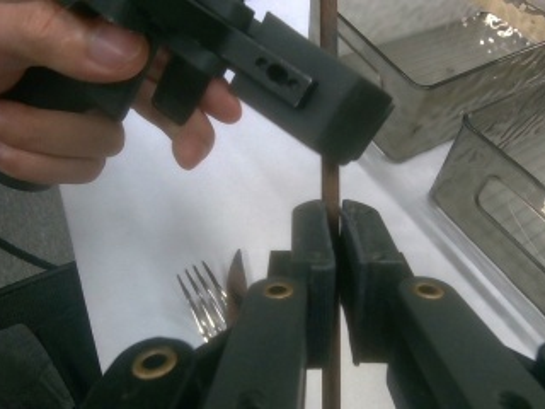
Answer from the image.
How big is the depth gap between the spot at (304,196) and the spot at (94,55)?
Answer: Just about 169 millimetres.
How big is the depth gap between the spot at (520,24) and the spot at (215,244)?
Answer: Just about 140 millimetres.
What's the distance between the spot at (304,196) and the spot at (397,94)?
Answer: ~99 millimetres
